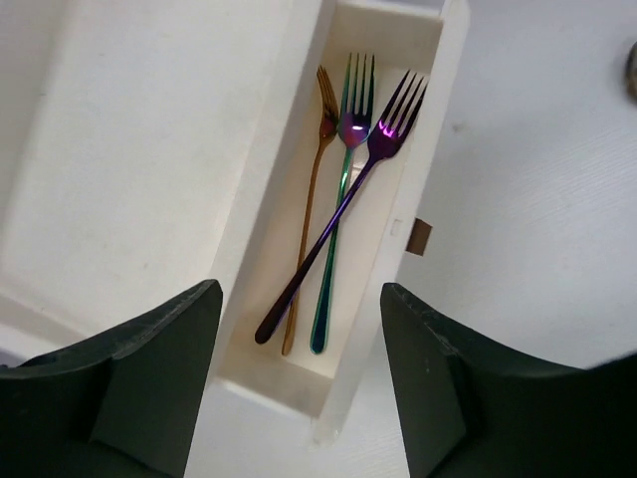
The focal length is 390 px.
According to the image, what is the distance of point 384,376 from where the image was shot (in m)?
0.427

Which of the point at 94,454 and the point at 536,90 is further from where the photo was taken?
the point at 536,90

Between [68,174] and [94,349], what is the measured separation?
8.52 inches

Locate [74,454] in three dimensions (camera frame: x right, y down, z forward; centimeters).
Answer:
(-4.0, 3.5, 6.5)

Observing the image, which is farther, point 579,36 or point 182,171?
point 579,36

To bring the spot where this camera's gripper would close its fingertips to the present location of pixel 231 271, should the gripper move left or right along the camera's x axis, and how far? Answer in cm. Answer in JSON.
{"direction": "left", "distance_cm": 3.9}

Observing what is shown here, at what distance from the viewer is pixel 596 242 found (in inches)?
14.99

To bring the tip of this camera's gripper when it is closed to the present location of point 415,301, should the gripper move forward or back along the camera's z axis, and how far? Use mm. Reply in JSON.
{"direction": "back", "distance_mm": 29}

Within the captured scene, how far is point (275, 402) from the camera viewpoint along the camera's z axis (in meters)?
0.224

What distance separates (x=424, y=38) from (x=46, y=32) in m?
0.240

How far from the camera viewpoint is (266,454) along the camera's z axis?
0.458 metres

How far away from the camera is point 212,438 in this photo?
0.477m

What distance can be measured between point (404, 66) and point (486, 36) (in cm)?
23.7

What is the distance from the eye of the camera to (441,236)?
42.0 cm

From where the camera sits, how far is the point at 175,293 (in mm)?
227

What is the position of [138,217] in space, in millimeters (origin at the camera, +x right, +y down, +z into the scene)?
(-107, -17, 237)

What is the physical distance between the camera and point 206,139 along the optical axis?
0.226 meters

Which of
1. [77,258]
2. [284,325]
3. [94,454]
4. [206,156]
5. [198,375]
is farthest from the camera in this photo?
[284,325]

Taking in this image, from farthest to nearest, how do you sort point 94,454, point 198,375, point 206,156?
point 206,156 → point 198,375 → point 94,454

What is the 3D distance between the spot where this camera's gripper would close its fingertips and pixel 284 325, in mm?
143

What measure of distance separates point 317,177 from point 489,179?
0.226 metres

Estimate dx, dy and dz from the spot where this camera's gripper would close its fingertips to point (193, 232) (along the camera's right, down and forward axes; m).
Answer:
(-0.065, -0.024, 0.076)

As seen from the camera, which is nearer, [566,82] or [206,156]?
[206,156]

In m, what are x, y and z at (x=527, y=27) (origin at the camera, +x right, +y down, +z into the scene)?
(0.226, -0.232, 0.408)

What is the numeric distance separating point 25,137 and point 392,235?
24.7cm

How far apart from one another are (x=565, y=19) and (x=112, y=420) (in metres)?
0.517

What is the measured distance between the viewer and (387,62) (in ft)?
0.837
